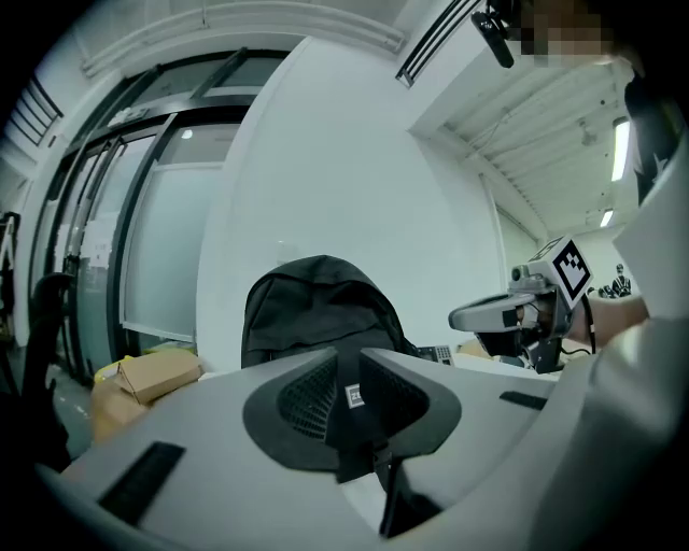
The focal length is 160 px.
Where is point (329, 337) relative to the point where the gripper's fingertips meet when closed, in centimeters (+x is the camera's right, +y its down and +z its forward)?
(-3.3, 4.5, 13.5)

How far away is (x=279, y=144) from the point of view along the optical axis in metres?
0.718

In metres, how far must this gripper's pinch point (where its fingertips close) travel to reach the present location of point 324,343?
0.144

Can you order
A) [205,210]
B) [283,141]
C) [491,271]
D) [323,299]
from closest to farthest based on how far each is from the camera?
[323,299] → [283,141] → [205,210] → [491,271]

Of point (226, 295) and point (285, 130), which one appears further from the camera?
point (285, 130)

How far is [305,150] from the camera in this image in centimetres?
76.5

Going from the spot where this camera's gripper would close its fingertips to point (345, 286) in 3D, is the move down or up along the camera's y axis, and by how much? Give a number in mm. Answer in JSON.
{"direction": "up", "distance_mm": 32}

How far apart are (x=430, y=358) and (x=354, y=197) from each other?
850 millimetres

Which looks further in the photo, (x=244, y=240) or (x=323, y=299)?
(x=244, y=240)

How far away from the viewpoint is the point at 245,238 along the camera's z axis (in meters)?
0.634

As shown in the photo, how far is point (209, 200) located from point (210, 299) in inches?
30.40

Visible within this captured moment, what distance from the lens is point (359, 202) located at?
836 millimetres

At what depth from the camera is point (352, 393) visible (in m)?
0.199

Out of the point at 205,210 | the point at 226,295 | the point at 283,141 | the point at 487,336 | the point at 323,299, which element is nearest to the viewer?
the point at 487,336

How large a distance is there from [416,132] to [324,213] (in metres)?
1.206

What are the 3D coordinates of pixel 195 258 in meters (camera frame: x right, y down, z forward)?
(-0.948, -0.101, 0.803)

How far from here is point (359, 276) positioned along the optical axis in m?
0.289

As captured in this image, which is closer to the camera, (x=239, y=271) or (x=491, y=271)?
(x=239, y=271)

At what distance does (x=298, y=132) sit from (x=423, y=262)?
1.090m

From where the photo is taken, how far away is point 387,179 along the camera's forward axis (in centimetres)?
92.2

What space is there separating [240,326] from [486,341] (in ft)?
2.488

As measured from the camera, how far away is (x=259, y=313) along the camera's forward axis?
21.1 cm

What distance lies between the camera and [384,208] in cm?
88.8

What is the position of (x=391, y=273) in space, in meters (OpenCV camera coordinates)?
(0.242, -0.005, 0.851)

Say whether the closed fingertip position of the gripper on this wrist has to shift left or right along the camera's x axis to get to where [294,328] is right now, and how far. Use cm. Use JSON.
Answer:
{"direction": "left", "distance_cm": 8.7}

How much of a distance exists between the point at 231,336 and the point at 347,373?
0.601 meters

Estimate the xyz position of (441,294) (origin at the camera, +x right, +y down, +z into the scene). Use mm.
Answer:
(623, 127, 966)
